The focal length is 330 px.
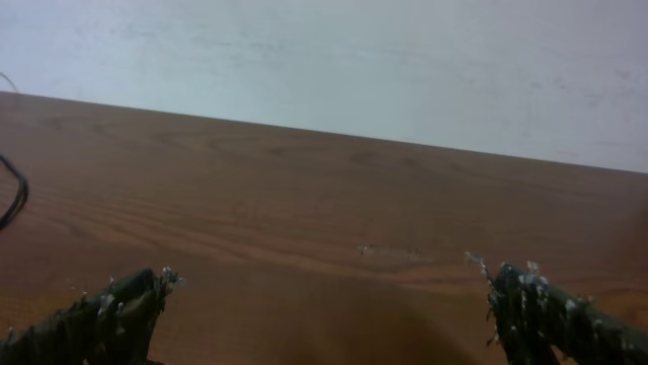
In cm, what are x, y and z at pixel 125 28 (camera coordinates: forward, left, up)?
(57.4, 34.5, 26.8)

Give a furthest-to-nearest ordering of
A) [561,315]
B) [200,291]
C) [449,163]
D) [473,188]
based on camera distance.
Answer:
1. [449,163]
2. [473,188]
3. [200,291]
4. [561,315]

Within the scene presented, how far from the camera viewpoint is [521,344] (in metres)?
0.082

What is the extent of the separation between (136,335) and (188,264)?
25.5 centimetres

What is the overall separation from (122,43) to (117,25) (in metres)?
0.028

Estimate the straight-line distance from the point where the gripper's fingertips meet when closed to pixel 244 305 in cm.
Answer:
21.6

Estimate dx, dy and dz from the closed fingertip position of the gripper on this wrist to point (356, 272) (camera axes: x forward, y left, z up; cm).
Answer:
(23.5, -3.7, -5.7)

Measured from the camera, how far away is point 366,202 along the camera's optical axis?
1.428ft

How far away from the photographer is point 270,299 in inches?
11.56

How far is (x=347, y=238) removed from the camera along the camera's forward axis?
1.217 feet

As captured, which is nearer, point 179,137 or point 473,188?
point 473,188

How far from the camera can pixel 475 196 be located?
0.471m

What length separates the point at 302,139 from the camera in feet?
1.932

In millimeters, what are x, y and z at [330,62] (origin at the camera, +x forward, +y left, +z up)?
(560, -17, 202)

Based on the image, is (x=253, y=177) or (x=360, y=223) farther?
(x=253, y=177)

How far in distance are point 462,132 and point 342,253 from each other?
1.224ft

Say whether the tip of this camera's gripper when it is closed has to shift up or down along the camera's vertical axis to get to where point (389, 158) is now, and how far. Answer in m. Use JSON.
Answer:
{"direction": "up", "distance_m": 0.072}

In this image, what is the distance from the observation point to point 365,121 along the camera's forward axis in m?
0.604

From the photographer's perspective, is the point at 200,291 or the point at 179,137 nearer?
the point at 200,291

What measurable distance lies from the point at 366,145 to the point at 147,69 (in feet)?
1.404

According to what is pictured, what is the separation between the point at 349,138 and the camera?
61.0 centimetres

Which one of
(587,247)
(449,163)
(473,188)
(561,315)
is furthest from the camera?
(449,163)

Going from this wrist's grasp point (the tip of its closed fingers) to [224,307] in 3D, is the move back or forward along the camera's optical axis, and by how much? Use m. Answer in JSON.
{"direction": "forward", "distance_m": 0.188}

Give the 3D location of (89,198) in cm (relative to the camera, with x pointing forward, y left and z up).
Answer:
(39.6, 28.1, -2.1)

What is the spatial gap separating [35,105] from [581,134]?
100.1cm

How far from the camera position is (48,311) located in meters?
0.265

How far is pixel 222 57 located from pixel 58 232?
1.229 feet
